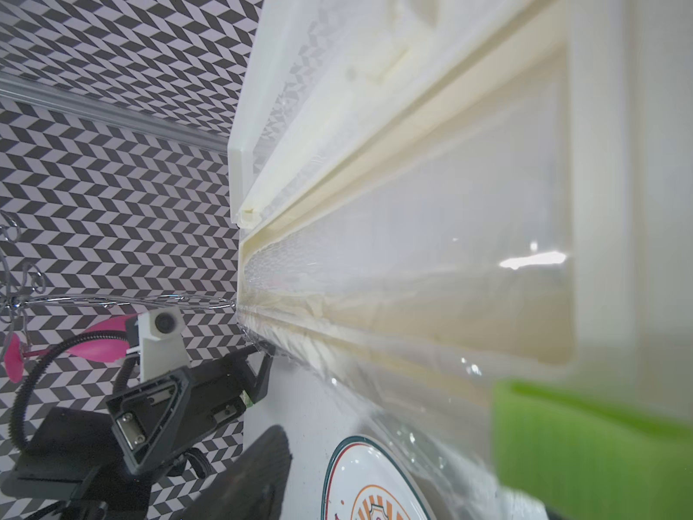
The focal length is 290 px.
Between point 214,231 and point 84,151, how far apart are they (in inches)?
10.95

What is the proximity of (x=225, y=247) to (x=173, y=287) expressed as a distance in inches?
5.79

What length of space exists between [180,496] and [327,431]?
65.9cm

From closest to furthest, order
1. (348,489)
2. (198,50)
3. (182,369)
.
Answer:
(348,489)
(182,369)
(198,50)

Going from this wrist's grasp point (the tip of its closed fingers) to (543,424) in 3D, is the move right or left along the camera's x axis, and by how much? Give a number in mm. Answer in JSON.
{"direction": "right", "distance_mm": 39}

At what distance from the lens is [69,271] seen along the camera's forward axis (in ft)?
2.175

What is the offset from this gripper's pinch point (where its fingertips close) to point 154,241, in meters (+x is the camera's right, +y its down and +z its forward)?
(-0.455, -0.092, 0.643)

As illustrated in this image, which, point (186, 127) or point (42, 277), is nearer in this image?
point (42, 277)

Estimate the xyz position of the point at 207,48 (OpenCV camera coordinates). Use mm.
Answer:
(-220, -317, 506)

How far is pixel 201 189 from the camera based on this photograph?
0.788m

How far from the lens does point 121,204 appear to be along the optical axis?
0.708 m

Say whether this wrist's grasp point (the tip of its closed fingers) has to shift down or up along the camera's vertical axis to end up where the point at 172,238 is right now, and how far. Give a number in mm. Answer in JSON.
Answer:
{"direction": "up", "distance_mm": 101}

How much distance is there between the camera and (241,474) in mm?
74

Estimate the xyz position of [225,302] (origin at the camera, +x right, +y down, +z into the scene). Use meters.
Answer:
(-0.292, 0.100, 0.758)

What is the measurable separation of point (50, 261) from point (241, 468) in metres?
0.799

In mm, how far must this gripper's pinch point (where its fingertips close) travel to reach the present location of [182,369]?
283

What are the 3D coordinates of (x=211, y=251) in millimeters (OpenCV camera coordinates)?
(-337, -19, 791)

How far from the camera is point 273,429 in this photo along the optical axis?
0.304ft

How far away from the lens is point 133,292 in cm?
71.1

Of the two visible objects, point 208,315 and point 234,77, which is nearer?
point 234,77

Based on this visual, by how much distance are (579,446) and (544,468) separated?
0.013 metres

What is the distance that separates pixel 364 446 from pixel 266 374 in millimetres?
184

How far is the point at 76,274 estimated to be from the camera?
2.189 ft

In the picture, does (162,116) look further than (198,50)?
Yes

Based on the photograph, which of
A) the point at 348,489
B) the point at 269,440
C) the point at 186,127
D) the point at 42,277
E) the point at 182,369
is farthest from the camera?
the point at 186,127

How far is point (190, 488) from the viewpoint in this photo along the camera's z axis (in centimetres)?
71.4

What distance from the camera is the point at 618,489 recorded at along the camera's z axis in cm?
5.4
